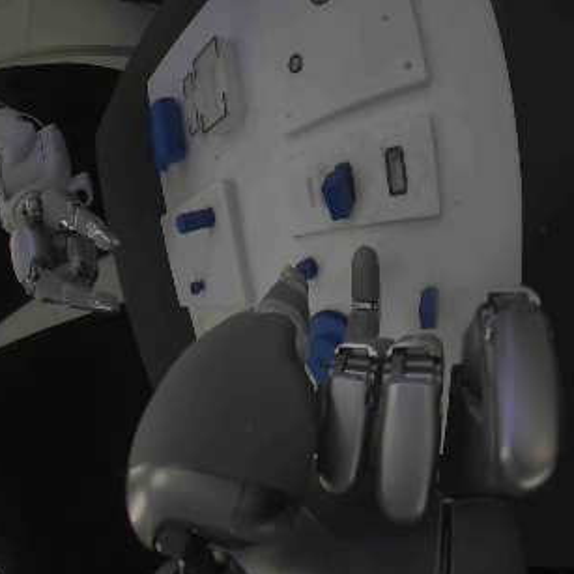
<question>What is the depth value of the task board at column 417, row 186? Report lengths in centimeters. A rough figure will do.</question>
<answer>14 cm</answer>
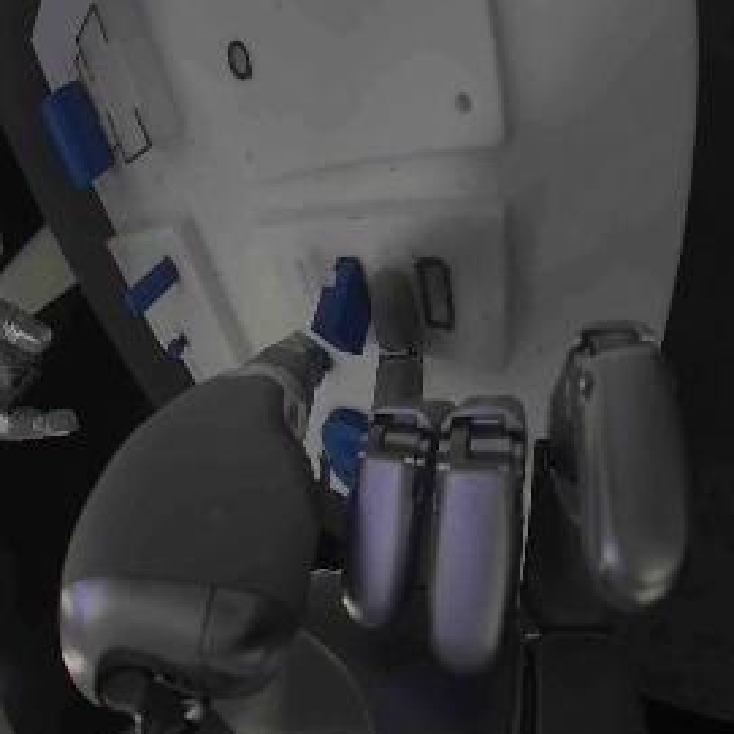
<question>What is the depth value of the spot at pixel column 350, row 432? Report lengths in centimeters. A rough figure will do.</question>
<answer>22 cm</answer>
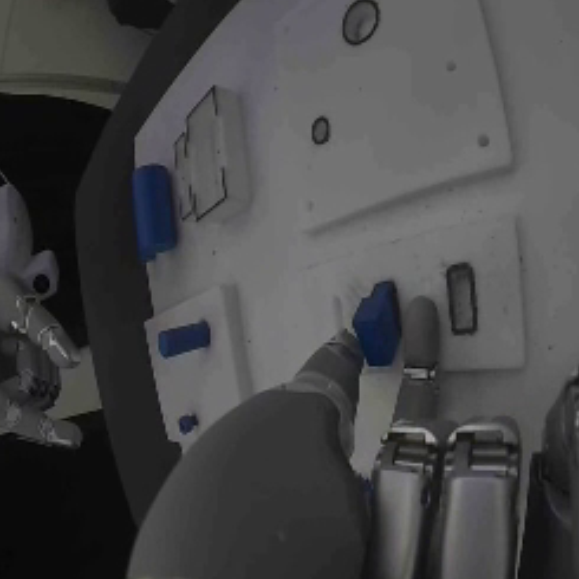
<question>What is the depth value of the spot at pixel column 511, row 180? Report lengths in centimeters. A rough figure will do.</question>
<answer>11 cm</answer>
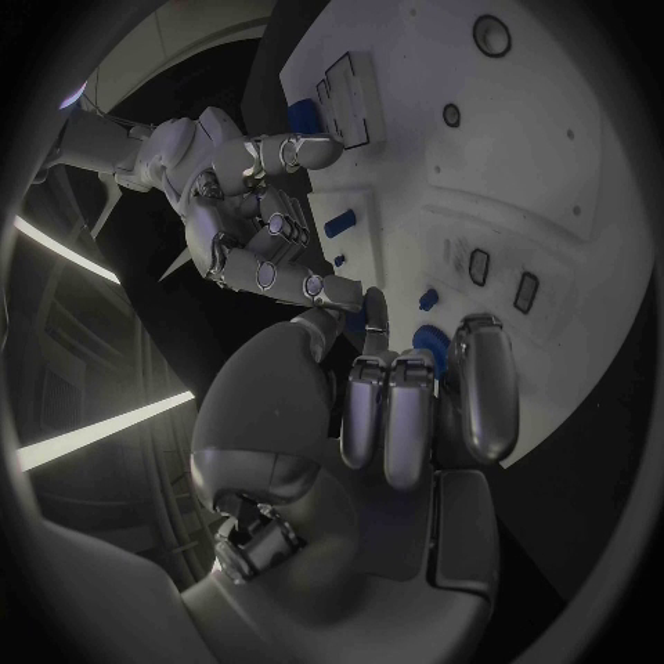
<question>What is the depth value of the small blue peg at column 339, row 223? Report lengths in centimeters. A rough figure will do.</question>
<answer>20 cm</answer>
